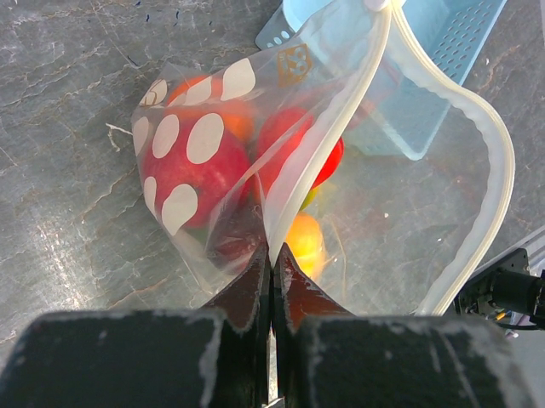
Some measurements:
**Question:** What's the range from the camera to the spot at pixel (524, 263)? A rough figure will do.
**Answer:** Roughly 60 centimeters.

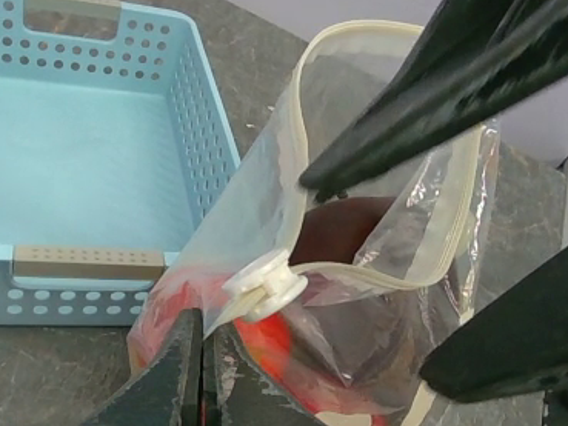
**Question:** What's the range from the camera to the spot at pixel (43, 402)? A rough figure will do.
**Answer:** Roughly 32 centimeters.

